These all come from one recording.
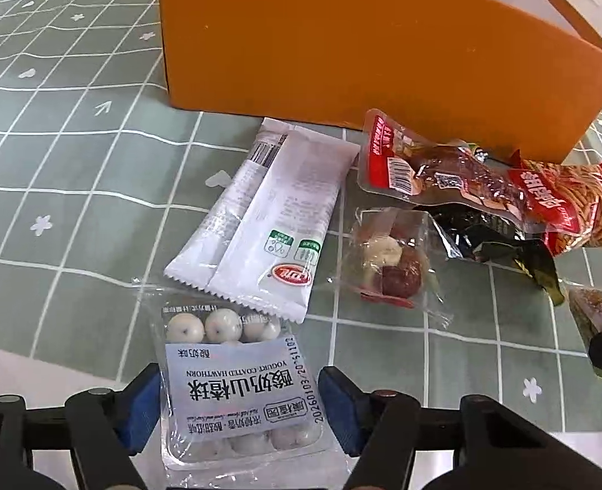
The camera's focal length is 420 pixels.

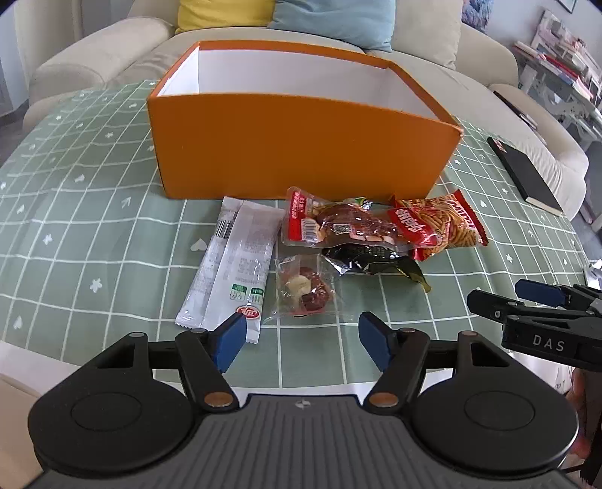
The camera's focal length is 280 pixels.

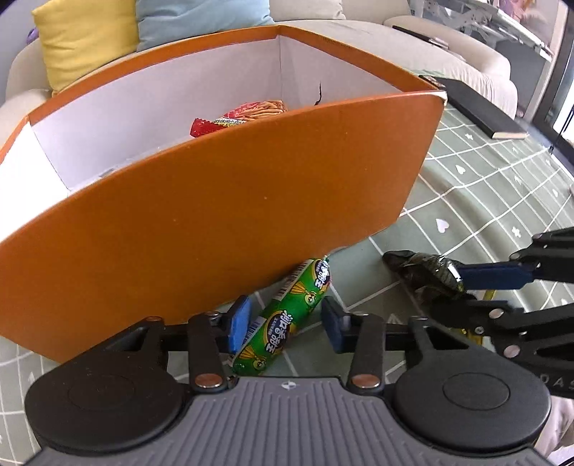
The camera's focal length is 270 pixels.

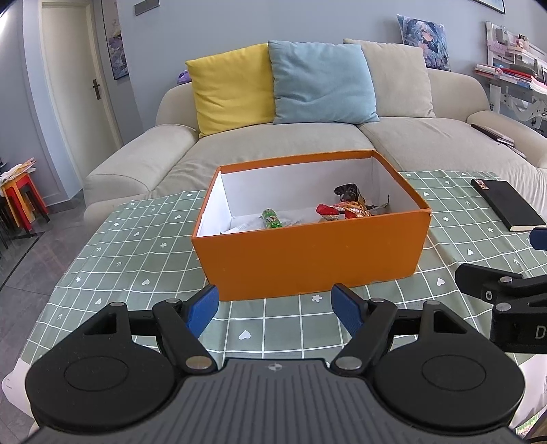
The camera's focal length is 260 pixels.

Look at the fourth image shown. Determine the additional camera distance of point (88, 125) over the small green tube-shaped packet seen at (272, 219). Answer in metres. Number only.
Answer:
1.531
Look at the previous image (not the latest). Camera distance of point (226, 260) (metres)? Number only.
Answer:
0.131
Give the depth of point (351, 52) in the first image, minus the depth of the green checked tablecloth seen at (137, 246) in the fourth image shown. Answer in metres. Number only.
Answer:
-0.266
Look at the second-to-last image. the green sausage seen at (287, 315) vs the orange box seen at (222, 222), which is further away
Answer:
green sausage
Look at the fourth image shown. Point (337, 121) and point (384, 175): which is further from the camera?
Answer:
point (337, 121)
